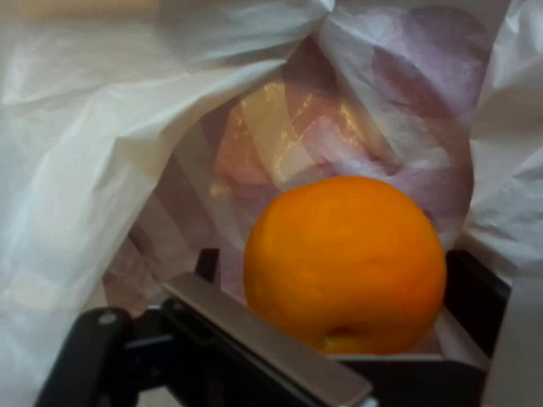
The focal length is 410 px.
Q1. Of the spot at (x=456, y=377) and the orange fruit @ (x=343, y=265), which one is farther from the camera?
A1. orange fruit @ (x=343, y=265)

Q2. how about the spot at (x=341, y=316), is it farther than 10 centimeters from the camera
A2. Yes.

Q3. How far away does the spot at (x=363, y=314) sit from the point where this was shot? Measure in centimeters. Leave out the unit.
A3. 12.8

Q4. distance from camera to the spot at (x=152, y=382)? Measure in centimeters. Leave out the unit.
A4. 11.0

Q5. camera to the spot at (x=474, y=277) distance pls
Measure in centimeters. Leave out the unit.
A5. 14.3

